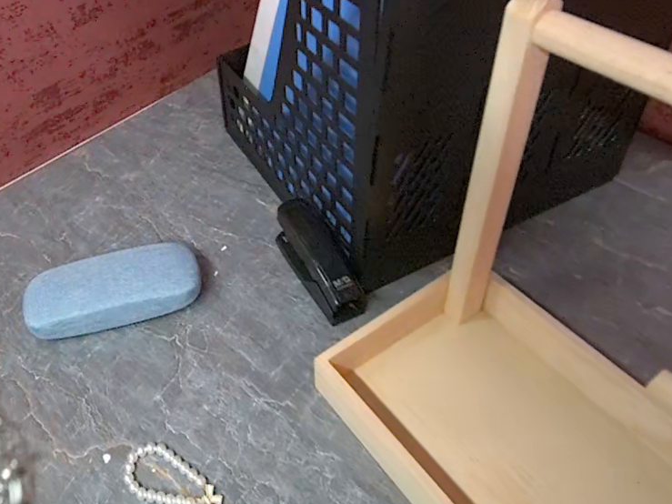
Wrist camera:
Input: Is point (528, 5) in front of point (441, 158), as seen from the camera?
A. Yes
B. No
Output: A
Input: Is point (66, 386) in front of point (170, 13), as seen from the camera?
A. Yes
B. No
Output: A
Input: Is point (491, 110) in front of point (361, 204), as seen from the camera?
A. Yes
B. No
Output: A
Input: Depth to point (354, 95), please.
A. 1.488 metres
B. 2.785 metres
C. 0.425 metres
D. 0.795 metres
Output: C
